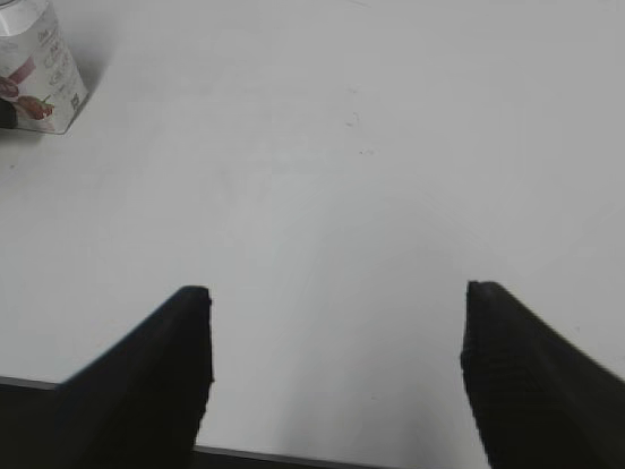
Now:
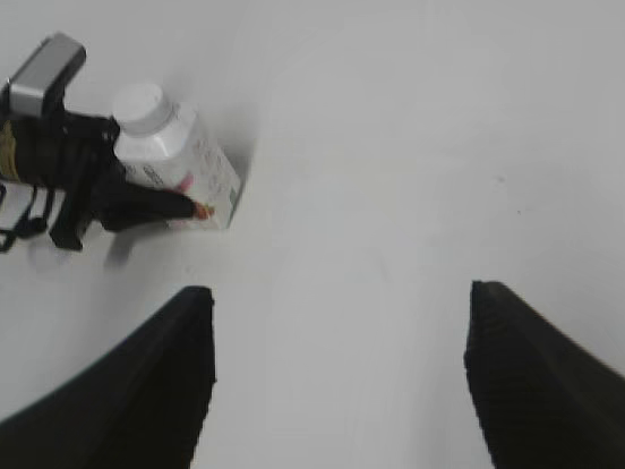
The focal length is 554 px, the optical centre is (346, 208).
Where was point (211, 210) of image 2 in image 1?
[48, 109]
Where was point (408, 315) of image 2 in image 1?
[242, 230]
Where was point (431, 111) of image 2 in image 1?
[292, 60]
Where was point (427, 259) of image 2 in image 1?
[268, 185]
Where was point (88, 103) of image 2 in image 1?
out of view
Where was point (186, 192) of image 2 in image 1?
[22, 81]
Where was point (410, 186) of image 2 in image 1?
[262, 121]
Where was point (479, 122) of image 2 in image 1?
[333, 77]
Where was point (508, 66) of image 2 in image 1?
[366, 35]
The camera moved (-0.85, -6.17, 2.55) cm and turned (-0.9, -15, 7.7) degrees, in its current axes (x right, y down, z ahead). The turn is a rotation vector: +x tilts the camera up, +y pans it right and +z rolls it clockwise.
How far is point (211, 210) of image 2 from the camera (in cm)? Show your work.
Same point in image 1: (48, 109)
Lens distortion: small
Corrected for the turn = (48, 109) rotated by (0.9, 15, -7.7) degrees = (205, 138)
Disparity in y = 138 - 210 = -72 px
Pixels from centre = 138 - 208 = -70 px
Depth = (focal length × move down - pixels from centre × move ahead) / disparity = (554 × (-6.17) - (-70) × 2.55) / (-72) = (-3418.18 - (-178.5)) / (-72) = -3239.68 / (-72) = 45.0 cm
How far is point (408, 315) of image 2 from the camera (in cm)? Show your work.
Same point in image 1: (242, 230)
Lens distortion: small
Corrected for the turn = (242, 230) rotated by (0.9, 15, -7.7) degrees = (391, 225)
Disparity in y = 225 - 315 = -90 px
Pixels from centre = 225 - 208 = 17 px
Depth = (focal length × move down - pixels from centre × move ahead) / disparity = (554 × (-6.17) - 17 × 2.55) / (-90) = (-3418.18 - 43.35) / (-90) = -3461.53 / (-90) = 38.5 cm
